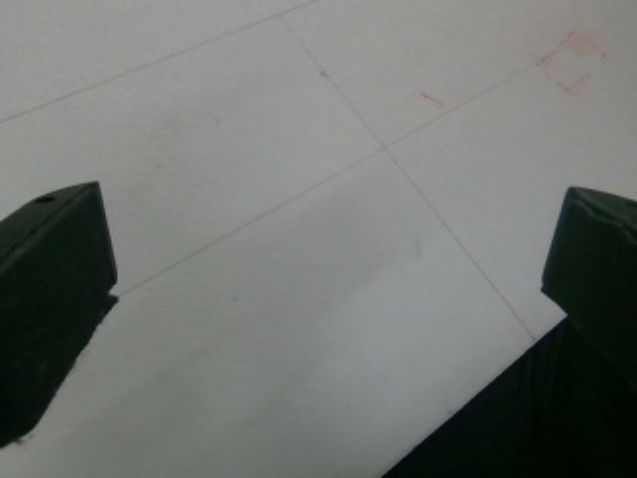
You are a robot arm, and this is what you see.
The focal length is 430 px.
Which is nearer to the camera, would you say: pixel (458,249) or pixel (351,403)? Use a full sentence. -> Out of pixel (458,249) and pixel (351,403), closest to the camera is pixel (351,403).
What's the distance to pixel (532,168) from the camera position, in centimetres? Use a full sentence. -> From the lens, pixel (532,168) is about 21.7 centimetres away.
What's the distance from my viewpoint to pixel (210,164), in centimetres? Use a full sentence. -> Pixel (210,164) appears at a camera distance of 18.3 centimetres.
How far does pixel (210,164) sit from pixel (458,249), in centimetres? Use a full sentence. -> The real-world distance between pixel (458,249) and pixel (210,164) is approximately 11.5 centimetres.
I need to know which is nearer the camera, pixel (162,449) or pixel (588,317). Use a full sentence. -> Of pixel (162,449) and pixel (588,317), the lower depth value goes to pixel (588,317).
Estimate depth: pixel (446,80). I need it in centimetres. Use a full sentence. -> From the viewpoint of this photo, pixel (446,80) is 22.6 centimetres away.
